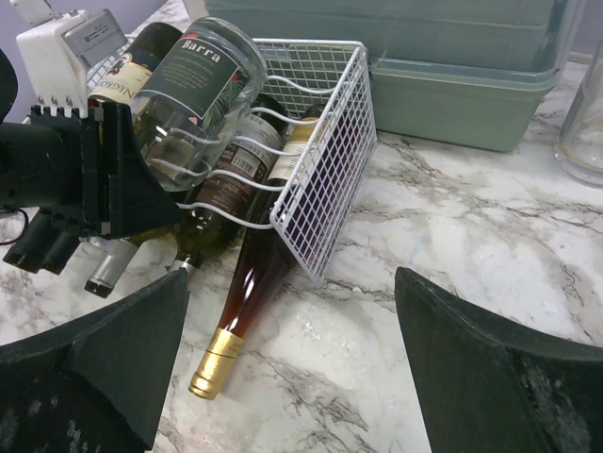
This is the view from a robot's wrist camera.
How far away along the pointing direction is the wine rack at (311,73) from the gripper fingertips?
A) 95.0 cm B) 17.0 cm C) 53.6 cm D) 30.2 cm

D) 30.2 cm

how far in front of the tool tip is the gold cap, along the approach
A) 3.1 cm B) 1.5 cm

A) 3.1 cm

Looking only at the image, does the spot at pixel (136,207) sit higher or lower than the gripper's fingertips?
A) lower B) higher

B) higher

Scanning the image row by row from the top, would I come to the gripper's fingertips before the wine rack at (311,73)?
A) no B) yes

A) no

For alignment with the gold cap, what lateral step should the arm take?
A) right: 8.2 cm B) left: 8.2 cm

B) left: 8.2 cm

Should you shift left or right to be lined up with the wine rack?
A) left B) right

B) right

